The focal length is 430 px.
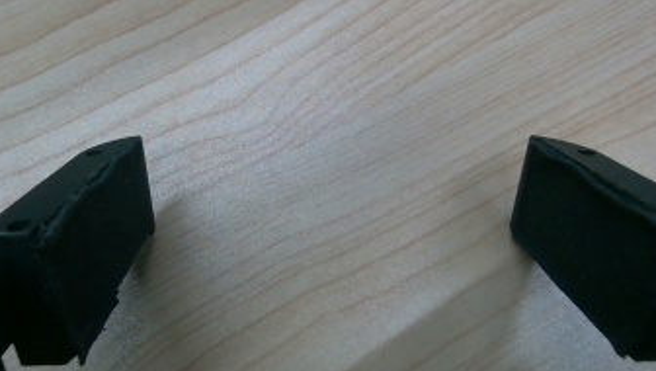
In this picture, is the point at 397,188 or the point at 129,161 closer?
the point at 129,161

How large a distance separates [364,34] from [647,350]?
97 millimetres

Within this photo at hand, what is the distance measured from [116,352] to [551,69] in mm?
135

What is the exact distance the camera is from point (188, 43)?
0.119 metres

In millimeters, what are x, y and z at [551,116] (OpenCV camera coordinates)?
(61, -19, 119)

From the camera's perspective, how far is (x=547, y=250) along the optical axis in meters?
0.085

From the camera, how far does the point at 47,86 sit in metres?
0.111

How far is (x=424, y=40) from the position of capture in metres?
0.125

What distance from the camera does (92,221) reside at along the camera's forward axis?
0.226 ft

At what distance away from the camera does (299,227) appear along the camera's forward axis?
10.2cm

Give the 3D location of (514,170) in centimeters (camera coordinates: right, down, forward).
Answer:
(4.8, -0.4, 11.2)

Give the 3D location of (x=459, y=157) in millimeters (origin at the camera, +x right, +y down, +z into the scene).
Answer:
(34, -7, 112)

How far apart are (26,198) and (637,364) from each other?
12.6cm

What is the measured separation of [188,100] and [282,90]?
2.6cm

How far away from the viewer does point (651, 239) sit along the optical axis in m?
0.063

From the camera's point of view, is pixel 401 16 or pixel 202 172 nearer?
pixel 202 172

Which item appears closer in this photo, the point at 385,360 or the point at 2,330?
the point at 2,330

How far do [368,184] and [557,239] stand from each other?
43mm

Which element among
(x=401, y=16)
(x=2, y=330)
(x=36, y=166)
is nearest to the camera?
(x=2, y=330)

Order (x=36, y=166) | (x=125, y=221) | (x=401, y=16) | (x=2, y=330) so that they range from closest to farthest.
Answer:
(x=2, y=330)
(x=125, y=221)
(x=36, y=166)
(x=401, y=16)

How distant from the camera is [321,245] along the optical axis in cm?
10.1

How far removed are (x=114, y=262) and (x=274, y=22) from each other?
0.269 feet

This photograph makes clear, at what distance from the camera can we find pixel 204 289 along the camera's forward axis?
0.096 meters
